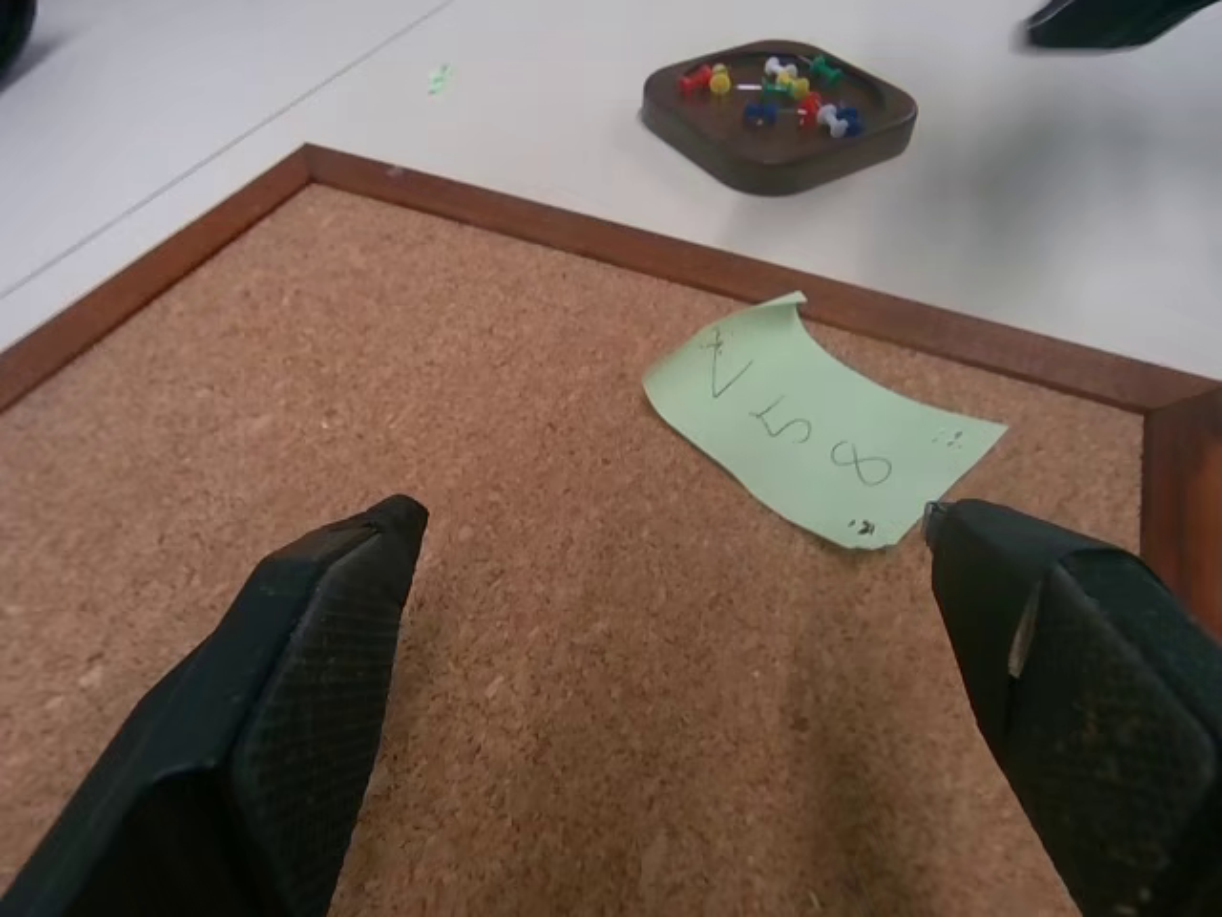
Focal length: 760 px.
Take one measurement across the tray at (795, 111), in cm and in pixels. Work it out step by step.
Real span ≈ 9.1 cm
Endpoints: (671, 145), (892, 85)
Span in the image = √((892 − 671)² + (145 − 85)²) = 229 px
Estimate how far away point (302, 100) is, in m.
0.333
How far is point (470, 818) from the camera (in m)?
0.125
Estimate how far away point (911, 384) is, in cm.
19.1
